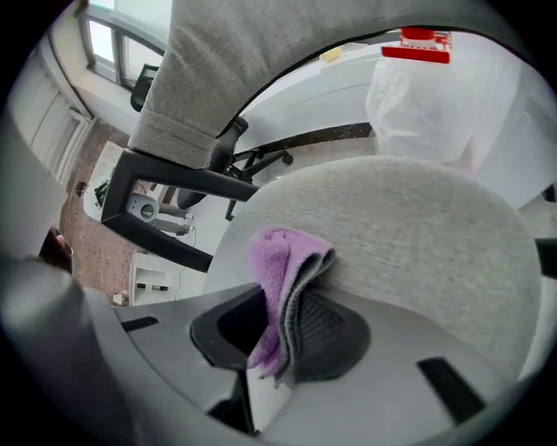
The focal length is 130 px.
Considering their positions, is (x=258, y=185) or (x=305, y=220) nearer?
(x=305, y=220)

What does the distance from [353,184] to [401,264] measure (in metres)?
0.082

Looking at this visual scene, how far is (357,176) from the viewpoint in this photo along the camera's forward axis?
11.8cm

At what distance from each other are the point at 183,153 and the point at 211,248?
125.2cm

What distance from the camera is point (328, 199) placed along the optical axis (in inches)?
5.03

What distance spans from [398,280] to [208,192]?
26.1cm

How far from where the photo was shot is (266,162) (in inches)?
33.81

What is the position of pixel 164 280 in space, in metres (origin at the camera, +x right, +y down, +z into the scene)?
(-1.986, 1.019, 1.679)

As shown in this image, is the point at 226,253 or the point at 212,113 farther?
the point at 226,253

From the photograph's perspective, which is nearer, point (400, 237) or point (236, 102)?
point (400, 237)

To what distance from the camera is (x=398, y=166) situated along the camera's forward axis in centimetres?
9.6

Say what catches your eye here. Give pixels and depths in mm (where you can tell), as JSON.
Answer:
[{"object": "grey chair seat", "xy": [419, 226]}, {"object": "folded purple cloth", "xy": [283, 279], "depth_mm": 93}]

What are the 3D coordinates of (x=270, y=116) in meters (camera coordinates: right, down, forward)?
(-0.072, -0.642, 0.689)

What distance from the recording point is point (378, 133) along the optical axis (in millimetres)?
230

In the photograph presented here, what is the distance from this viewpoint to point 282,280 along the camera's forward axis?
93 millimetres

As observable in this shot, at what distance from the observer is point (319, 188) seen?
0.138 metres

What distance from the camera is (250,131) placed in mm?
862

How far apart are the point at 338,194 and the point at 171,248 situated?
0.255 meters
